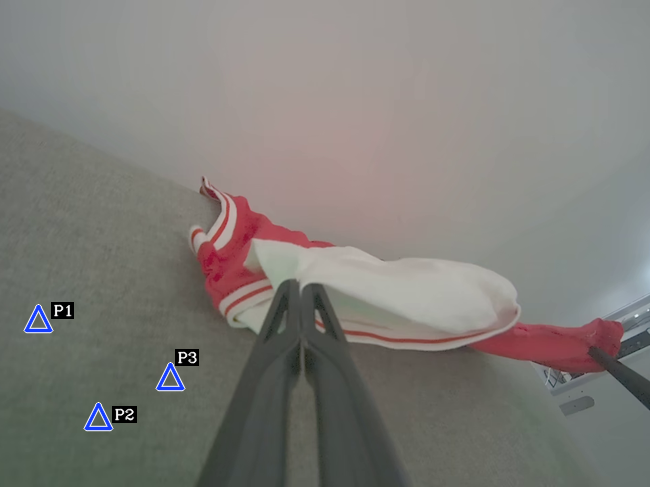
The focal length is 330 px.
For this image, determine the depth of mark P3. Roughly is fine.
162 mm
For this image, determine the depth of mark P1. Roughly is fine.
140 mm
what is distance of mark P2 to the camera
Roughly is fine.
131 mm
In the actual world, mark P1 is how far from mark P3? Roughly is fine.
66 mm
